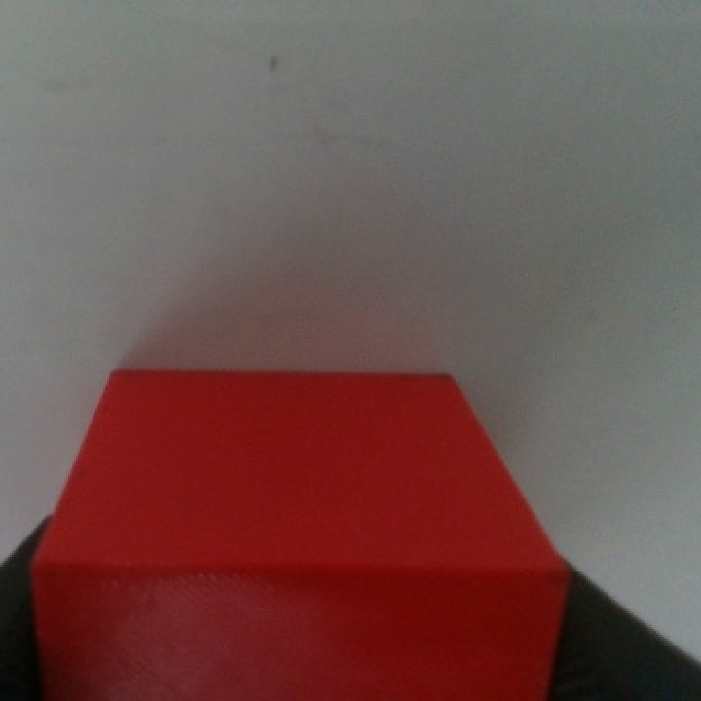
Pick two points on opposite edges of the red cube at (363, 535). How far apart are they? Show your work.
True span ≈ 5.4 cm
Opposite edges: (45, 535), (546, 535)
Apparent span = 546 − 45 = 501 px
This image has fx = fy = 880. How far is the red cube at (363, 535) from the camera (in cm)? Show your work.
Distance = focal length × true span / apparent span = 880 × 5.4 / 501 = 9.5 cm
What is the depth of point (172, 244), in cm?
13.2
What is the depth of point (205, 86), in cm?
12.4
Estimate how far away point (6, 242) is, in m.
0.131
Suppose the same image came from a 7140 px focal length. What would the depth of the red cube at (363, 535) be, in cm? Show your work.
Distance = focal length × true span / apparent span = 7140 × 5.4 / 501 = 77.0 cm
